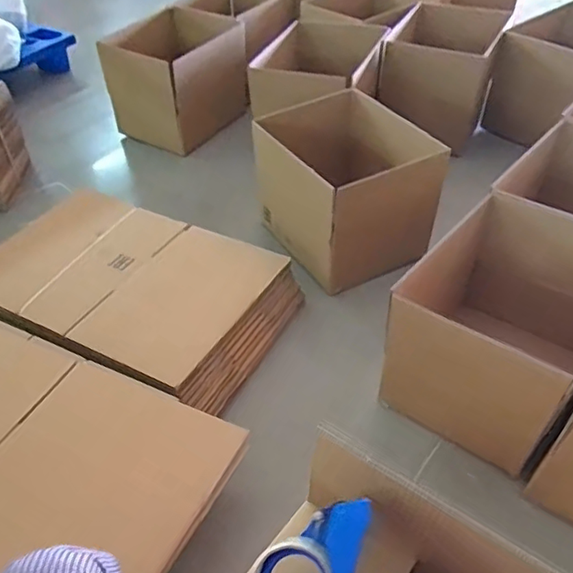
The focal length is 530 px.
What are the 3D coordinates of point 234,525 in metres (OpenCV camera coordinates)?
(-0.102, 0.460, 0.960)

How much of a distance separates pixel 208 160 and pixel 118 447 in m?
1.207

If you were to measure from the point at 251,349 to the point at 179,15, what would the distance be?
1287mm

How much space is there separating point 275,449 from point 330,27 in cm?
142.5

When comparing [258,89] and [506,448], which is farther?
[258,89]

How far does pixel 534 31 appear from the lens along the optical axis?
5.936 ft

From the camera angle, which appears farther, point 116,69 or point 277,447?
point 116,69

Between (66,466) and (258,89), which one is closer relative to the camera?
(66,466)

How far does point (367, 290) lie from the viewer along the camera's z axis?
55.79 inches

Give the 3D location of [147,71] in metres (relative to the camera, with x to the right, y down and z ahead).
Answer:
(-0.416, -0.620, 1.708)

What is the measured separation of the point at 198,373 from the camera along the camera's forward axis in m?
1.058

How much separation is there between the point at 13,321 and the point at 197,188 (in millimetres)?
898

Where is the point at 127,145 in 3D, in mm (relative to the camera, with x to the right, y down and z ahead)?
(-532, -451, 1862)

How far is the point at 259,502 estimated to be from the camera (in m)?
0.989

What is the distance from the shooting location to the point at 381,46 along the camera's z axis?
171.9 cm

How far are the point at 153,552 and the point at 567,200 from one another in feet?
4.743

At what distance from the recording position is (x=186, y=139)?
6.106ft

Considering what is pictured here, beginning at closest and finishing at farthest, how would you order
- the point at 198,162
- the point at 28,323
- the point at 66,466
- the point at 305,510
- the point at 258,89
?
the point at 305,510, the point at 66,466, the point at 28,323, the point at 258,89, the point at 198,162

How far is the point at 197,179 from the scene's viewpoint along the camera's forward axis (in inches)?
74.52

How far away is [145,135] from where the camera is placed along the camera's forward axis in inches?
72.63

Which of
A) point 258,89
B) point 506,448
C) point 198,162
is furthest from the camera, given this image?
point 198,162

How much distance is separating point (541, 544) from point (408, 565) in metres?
0.524

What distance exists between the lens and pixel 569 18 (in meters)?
1.793
